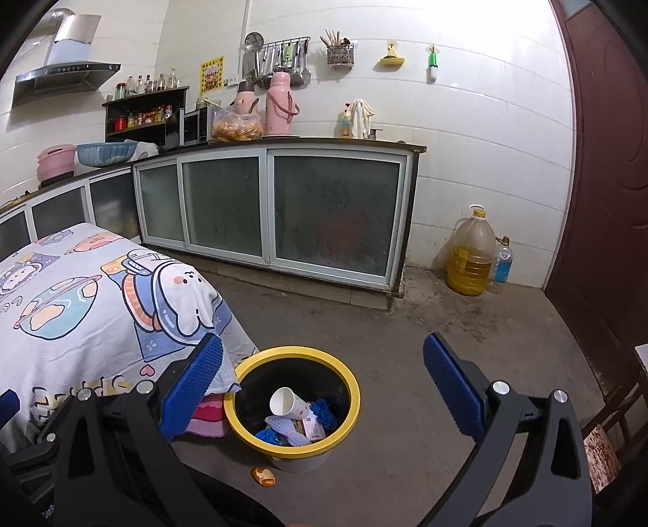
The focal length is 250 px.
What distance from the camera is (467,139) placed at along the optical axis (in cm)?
116.0

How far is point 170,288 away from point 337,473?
598 mm

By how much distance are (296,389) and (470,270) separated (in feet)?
3.729

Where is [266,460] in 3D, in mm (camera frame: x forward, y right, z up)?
(503, -156, -532)

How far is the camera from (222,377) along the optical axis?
36.4 cm

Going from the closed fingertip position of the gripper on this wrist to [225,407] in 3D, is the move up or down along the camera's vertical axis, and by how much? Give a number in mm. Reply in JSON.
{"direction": "down", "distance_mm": 235}

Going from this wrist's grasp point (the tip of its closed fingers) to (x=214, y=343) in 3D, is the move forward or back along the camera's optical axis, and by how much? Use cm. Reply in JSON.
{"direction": "back", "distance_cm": 2.7}

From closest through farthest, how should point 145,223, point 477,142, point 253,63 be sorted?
point 477,142 → point 253,63 → point 145,223

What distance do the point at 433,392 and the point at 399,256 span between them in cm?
55.5

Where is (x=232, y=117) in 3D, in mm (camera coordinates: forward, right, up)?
(1014, -450, 717)

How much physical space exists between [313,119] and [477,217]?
3.761 feet

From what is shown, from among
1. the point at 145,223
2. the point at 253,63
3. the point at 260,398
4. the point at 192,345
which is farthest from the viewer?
the point at 145,223

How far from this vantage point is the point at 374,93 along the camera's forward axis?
3.996 feet

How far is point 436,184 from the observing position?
1.340 meters

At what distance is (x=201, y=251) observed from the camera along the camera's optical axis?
1.318m

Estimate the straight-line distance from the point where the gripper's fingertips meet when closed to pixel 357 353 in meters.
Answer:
0.841

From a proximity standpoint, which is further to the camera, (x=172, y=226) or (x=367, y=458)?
(x=172, y=226)

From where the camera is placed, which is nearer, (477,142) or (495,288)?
(477,142)

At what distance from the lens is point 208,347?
96 mm

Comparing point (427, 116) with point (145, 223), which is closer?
point (427, 116)

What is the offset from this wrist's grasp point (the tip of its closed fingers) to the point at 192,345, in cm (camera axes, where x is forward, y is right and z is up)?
(21.8, -21.3, -9.6)

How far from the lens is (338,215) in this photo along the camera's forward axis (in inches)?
41.04

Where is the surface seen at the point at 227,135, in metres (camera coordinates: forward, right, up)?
(1.017, -0.462, 0.613)

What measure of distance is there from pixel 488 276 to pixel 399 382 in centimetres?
97.1

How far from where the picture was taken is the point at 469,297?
1.250 metres

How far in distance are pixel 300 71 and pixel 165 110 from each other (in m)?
1.303

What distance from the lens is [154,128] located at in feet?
5.246
